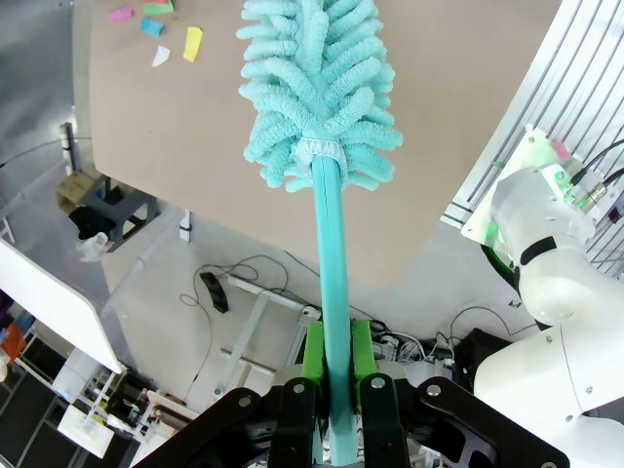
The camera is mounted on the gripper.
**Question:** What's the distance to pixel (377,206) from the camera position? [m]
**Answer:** ~0.49 m

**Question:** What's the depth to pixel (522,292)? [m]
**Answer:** ~0.41 m

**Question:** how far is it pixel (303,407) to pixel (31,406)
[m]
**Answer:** ~7.33 m

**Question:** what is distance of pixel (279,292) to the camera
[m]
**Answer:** ~2.06 m

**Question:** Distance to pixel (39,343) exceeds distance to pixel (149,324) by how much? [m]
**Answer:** ~1.93 m

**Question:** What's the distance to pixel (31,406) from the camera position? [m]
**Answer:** ~4.37 m

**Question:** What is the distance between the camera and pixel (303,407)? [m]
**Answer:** ~0.09 m

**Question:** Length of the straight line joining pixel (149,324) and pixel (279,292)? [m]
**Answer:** ~1.65 m

